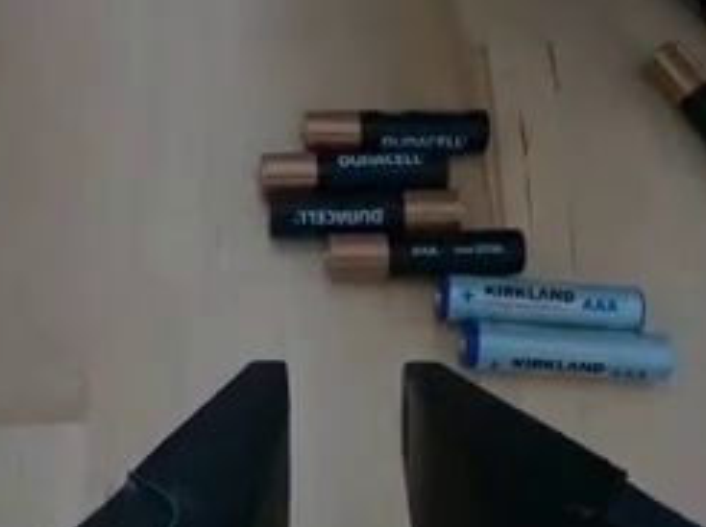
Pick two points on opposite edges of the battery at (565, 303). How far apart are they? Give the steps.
True span ≈ 4.4 cm
Endpoints: (436, 296), (643, 308)
Span in the image = √((643 − 436)² + (308 − 296)²) = 207 px
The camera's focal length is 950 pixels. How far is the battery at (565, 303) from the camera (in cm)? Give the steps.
Depth = focal length × true span ÷ span in the image = 950 × 4.4 ÷ 207 = 20.2 cm
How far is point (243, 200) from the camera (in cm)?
22.0
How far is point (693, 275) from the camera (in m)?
0.211
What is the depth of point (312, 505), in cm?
19.2
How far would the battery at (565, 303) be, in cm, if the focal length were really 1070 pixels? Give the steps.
Depth = focal length × true span ÷ span in the image = 1070 × 4.4 ÷ 207 = 22.7 cm
